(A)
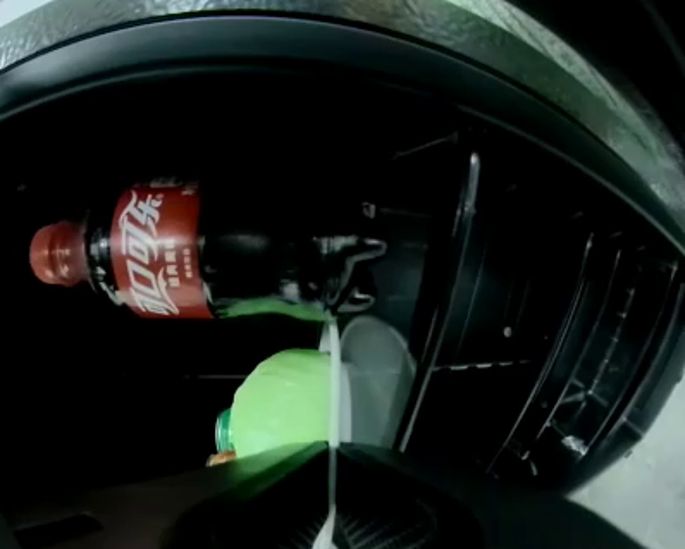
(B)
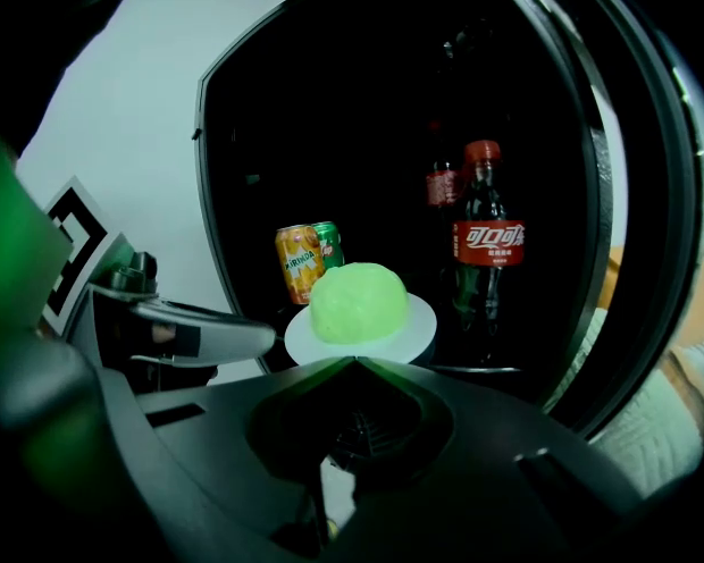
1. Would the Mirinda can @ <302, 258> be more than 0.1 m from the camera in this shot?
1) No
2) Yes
2)
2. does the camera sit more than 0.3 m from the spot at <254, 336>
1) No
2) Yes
1)
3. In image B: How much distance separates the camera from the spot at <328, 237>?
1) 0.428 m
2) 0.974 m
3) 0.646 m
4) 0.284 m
4)
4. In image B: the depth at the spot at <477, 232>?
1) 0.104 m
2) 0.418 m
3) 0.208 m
1)
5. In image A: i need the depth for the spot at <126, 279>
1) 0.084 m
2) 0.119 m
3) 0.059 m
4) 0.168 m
1)
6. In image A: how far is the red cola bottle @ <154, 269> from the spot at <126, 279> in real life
0.013 m.
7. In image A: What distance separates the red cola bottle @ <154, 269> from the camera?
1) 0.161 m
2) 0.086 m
2)
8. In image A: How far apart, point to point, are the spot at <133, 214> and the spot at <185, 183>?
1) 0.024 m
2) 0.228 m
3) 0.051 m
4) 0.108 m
1)
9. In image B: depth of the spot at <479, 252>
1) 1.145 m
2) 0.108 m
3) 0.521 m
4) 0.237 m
2)
